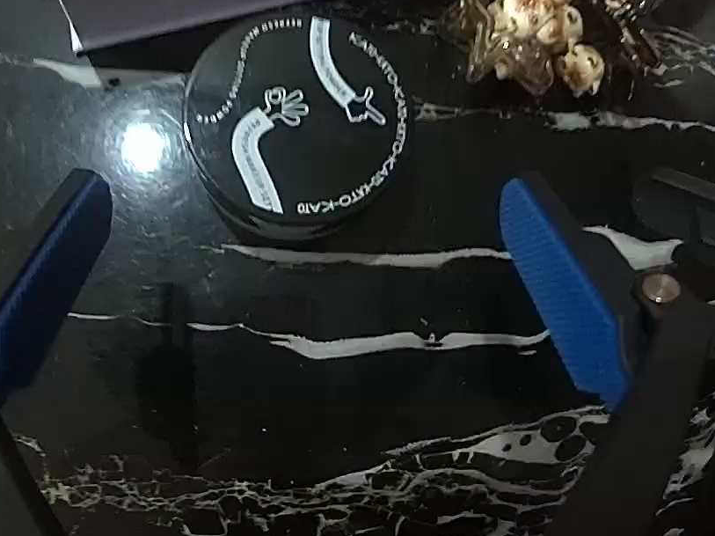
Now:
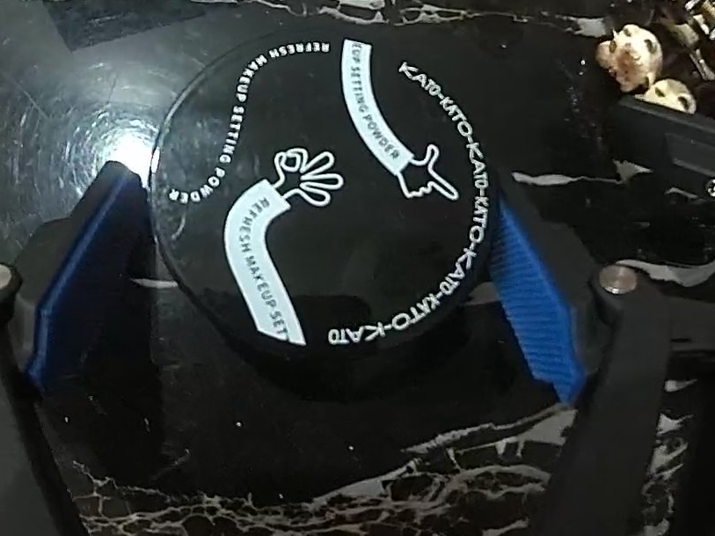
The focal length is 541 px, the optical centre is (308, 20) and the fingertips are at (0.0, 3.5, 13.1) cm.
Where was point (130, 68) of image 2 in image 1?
[182, 155]
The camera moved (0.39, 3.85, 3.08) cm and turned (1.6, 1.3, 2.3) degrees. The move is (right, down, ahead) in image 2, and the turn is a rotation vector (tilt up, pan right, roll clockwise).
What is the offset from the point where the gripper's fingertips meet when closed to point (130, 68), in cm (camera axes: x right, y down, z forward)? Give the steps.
Match in image 1: (182, 155)
Lens distortion: small
Without the rotation = (182, 155) rotated by (-1.6, -1.3, -2.3) degrees = (174, 177)
Shift in y = 177 - 68 = 109 px
Pixels from centre = 177 - 20 = 157 px
Depth = (focal length * move down - pixels from centre * move ahead) / shift = (541 * 3.85 - 157 * 3.08) / 109 = (2082.85 - 483.56) / 109 = 1599.29 / 109 = 14.7 cm
Right of the camera ~ -5.0 cm
Down from the camera ~ 1.4 cm
Offset = (right, down, depth) - fingertips = (-5.0, 1.4, 14.7) - (0.0, 3.5, 13.1) = (-5.0, -2.1, 1.6) cm
Between the fingers? no
